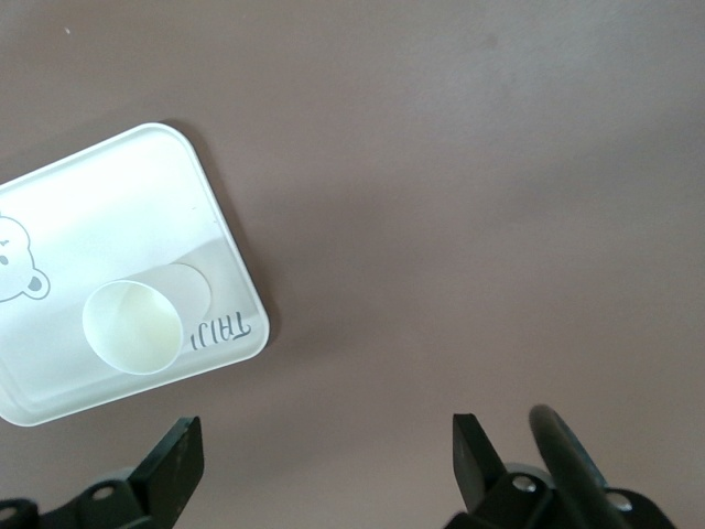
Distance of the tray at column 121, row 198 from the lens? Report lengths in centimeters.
37.0
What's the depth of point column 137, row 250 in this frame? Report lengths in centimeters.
38.3
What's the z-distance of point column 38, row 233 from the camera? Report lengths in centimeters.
38.4
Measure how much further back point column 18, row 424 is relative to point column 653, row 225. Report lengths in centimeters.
8.4
